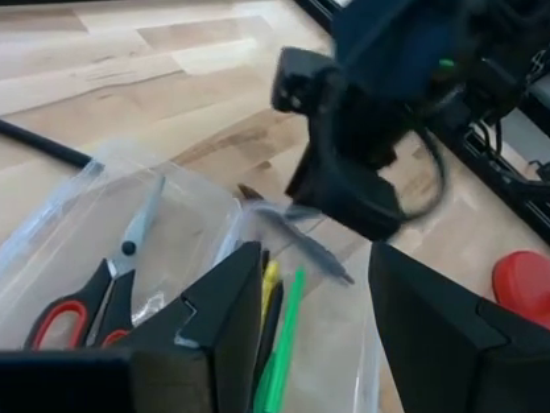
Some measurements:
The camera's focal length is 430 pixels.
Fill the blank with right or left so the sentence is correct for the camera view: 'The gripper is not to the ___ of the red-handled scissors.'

left

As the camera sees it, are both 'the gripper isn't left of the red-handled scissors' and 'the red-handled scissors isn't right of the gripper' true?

yes

